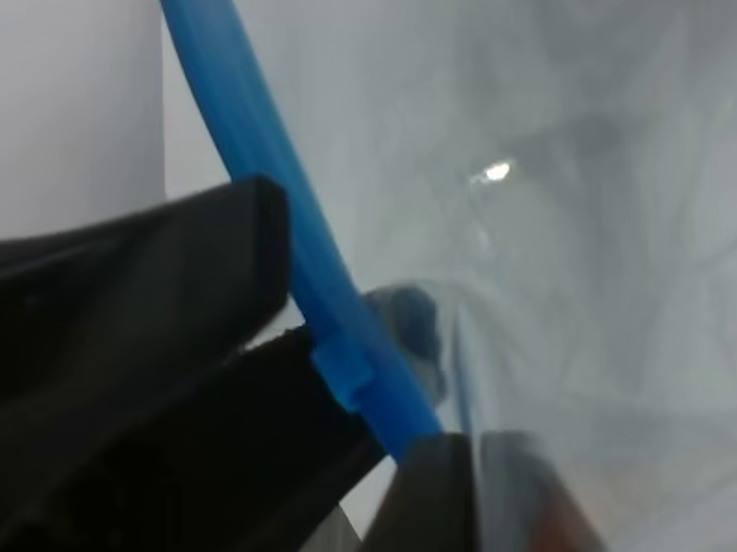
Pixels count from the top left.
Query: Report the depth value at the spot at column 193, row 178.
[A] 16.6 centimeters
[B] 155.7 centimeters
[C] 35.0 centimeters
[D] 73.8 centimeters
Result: [D] 73.8 centimeters
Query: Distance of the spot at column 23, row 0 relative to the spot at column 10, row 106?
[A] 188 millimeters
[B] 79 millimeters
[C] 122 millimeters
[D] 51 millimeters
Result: [B] 79 millimeters
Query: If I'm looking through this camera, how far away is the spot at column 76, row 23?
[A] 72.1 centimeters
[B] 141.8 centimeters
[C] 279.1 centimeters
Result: [A] 72.1 centimeters
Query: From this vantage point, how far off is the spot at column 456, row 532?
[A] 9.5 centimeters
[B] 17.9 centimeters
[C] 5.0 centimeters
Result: [A] 9.5 centimeters
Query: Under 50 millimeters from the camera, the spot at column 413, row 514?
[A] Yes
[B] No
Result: [B] No
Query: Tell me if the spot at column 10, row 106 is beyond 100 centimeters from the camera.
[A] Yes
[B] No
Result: [B] No
